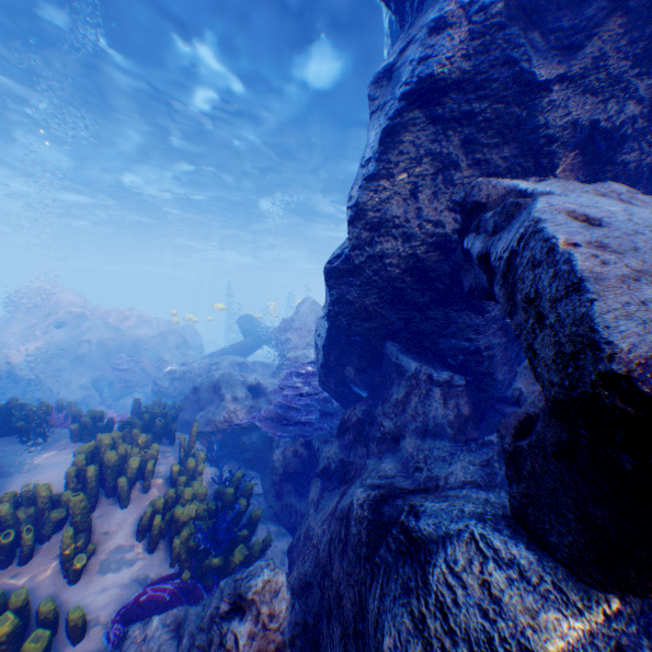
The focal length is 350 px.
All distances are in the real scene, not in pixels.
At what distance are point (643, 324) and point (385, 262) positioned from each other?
3221 mm

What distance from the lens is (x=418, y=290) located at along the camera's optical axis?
13.5 feet

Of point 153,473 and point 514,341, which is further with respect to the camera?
point 153,473

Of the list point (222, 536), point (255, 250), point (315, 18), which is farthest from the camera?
point (255, 250)

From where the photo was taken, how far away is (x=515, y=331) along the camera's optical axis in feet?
5.19

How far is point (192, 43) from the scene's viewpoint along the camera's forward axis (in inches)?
428

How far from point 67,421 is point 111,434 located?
3.56 m

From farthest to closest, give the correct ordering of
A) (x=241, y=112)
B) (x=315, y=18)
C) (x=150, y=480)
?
(x=241, y=112) → (x=315, y=18) → (x=150, y=480)

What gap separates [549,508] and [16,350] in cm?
1924

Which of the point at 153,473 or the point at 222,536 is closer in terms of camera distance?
the point at 222,536

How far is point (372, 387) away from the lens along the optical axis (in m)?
5.38

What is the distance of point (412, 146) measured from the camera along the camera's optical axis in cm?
374

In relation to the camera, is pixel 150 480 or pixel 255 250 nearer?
pixel 150 480

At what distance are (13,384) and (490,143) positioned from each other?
1852cm

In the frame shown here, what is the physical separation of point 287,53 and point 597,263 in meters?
13.2

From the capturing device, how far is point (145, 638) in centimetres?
304

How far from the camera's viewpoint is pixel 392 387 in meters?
4.64

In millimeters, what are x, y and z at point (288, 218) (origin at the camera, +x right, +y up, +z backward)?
(-3061, 8864, -28666)

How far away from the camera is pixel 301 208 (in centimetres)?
2602

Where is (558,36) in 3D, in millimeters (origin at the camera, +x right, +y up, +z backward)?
(2104, 2623, -3117)

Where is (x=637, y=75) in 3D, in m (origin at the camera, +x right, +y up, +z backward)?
(2.71, 2.19, -3.01)

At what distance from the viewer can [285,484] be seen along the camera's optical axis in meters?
6.22

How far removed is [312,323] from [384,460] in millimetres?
9476
